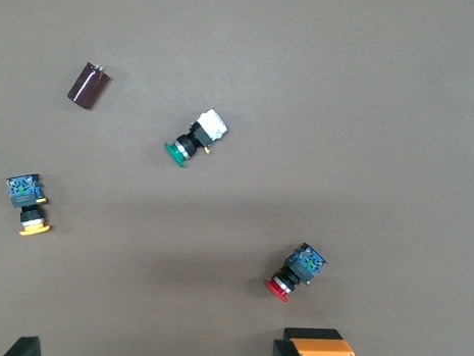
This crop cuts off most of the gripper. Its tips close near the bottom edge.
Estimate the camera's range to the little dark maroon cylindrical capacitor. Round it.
49cm.
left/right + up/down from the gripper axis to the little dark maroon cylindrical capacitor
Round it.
Left 11cm, up 16cm.
